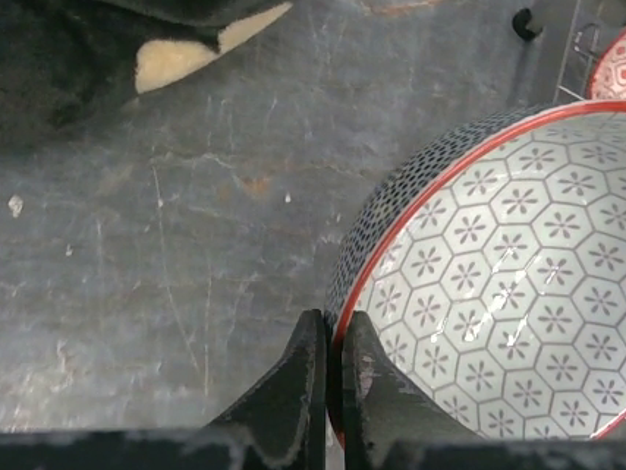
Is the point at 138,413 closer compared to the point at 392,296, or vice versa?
the point at 392,296

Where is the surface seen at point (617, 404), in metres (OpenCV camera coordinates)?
(0.093, 0.052, 0.167)

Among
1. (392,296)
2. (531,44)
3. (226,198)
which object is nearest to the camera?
(392,296)

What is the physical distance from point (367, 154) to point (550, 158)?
21.7 cm

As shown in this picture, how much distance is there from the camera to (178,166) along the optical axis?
32.9cm

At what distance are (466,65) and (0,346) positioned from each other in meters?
0.338

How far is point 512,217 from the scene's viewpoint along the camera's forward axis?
16.4cm

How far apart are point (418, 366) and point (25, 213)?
226 mm

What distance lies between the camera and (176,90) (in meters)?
0.339

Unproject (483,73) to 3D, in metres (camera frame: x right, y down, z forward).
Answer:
(0.123, -0.116, 0.409)

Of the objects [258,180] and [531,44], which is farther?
[531,44]

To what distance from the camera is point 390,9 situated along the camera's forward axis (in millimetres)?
397

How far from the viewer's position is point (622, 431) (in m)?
0.376

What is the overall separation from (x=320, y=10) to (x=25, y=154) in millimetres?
201

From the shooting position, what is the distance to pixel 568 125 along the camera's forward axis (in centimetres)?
14.4

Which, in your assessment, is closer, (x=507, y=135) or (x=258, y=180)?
(x=507, y=135)

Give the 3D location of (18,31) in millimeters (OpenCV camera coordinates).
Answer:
(-113, -78, 227)

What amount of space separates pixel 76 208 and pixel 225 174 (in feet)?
0.266

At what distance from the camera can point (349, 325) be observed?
0.127 m

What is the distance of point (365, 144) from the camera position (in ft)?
1.205

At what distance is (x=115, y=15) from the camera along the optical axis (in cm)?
24.4

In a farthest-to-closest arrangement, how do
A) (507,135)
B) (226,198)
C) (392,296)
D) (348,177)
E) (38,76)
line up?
(348,177), (226,198), (38,76), (392,296), (507,135)

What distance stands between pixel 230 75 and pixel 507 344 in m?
0.244
